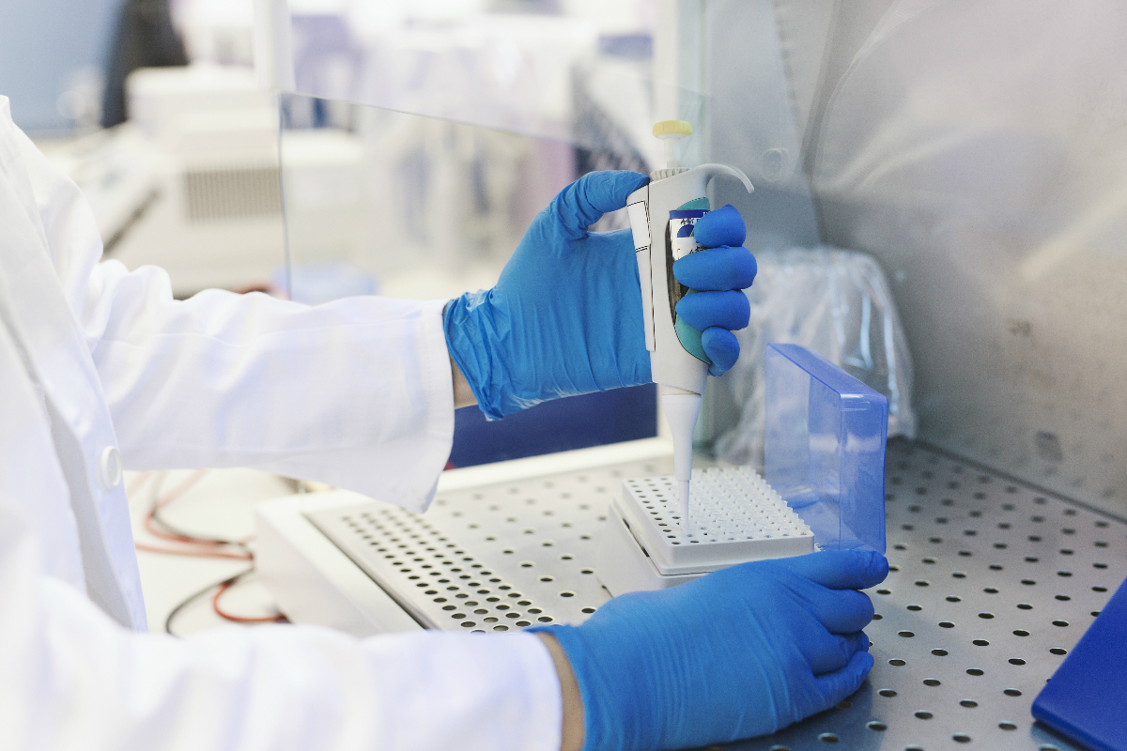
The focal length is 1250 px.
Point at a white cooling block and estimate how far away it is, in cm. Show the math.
Location: (705, 535)
Endpoints: (602, 546), (794, 513)
Span in the image = sqrt((794 - 602)**2 + (546 - 513)**2) = 195 px
Physical span ~ 11.4 cm
Distance = focal length * physical span / span in the image = 1250 * 11.4 / 195 = 73.1 cm
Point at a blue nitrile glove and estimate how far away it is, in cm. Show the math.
Location: (582, 305)
Endpoints: (452, 355), (743, 249)
Span in the image = sqrt((743 - 452)**2 + (355 - 249)**2) = 310 px
Physical span ~ 20.9 cm
Distance = focal length * physical span / span in the image = 1250 * 20.9 / 310 = 84.3 cm
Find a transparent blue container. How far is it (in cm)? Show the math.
Location: (825, 448)
Endpoints: (794, 344), (858, 547)
Span in the image = sqrt((858 - 794)**2 + (547 - 344)**2) = 213 px
Physical span ~ 12.4 cm
Distance = focal length * physical span / span in the image = 1250 * 12.4 / 213 = 72.8 cm
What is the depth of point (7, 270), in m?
0.661
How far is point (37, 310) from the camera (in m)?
0.671
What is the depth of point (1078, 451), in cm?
86.1
